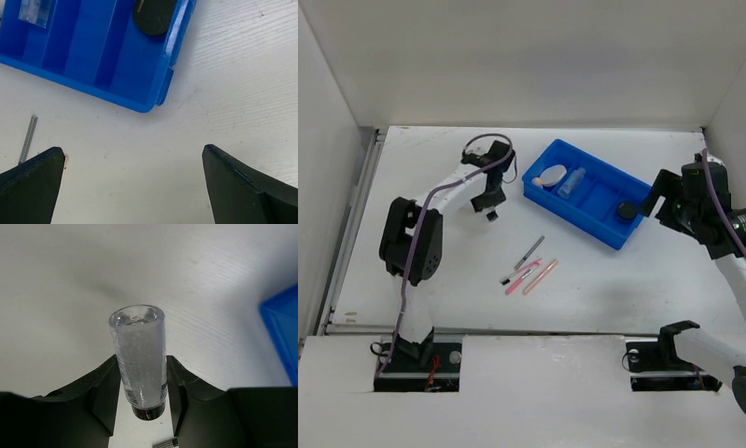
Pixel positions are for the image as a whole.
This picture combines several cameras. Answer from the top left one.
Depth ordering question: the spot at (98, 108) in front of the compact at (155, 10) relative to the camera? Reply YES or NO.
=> NO
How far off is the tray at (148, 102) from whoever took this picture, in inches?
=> Roughly 12.3 in
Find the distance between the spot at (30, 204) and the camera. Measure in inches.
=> Roughly 4.1 in
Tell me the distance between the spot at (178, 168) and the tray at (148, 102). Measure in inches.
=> Roughly 5.1 in
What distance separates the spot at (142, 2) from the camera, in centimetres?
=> Roughly 35.6 cm
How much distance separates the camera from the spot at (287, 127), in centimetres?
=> Roughly 35.1 cm
